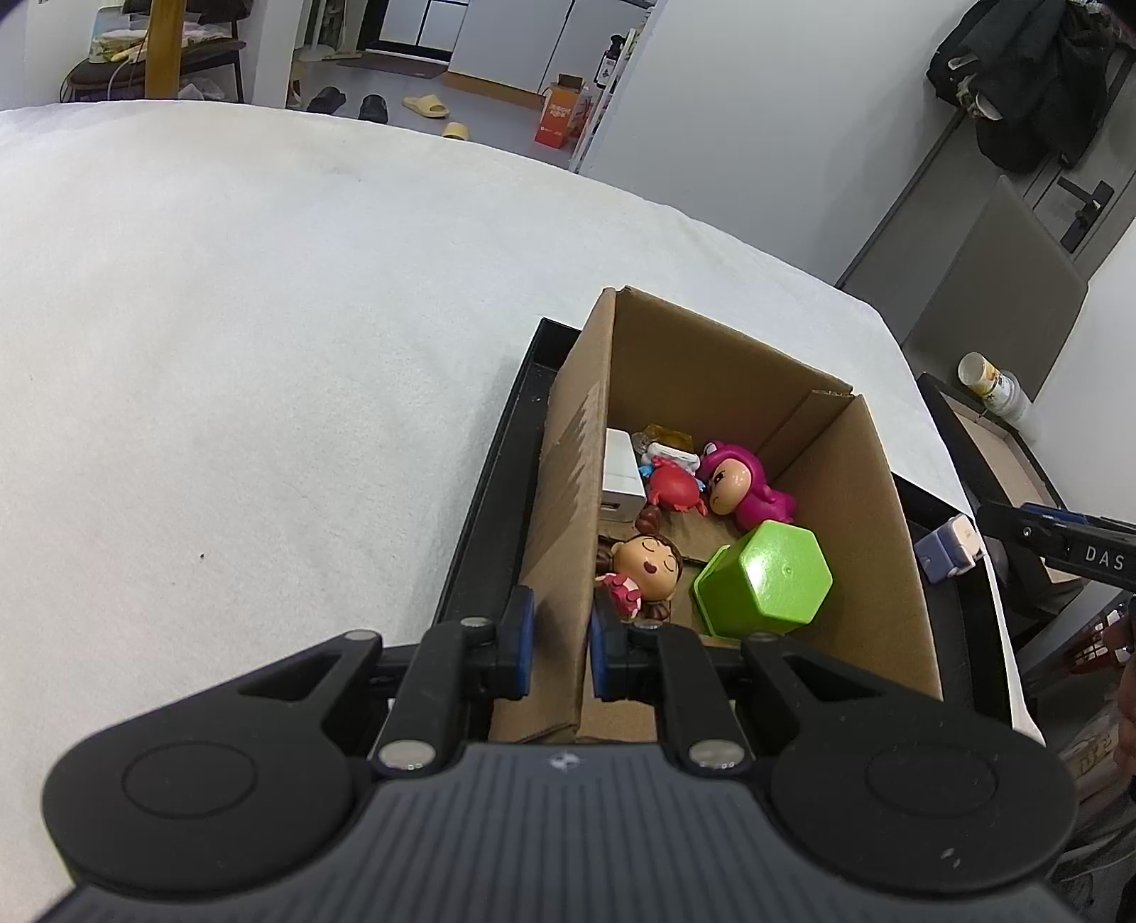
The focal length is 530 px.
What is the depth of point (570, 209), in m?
0.51
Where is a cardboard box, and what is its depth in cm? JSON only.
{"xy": [711, 370], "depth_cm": 26.8}
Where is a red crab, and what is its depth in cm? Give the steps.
Position in the image: (675, 487)
Edge pixels: (649, 479), (702, 499)
Apparent size = sqrt((702 - 649)**2 + (499 - 479)**2) = 57 px
Actual size ~ 3.0 cm
Depth = focal length * actual size / apparent size = 530 * 3.0 / 57 = 27.9 cm
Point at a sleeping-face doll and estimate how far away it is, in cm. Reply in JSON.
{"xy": [643, 565], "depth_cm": 23.3}
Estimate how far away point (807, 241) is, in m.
1.48
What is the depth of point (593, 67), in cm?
197.1
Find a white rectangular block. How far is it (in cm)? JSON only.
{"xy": [622, 473], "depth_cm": 26.2}
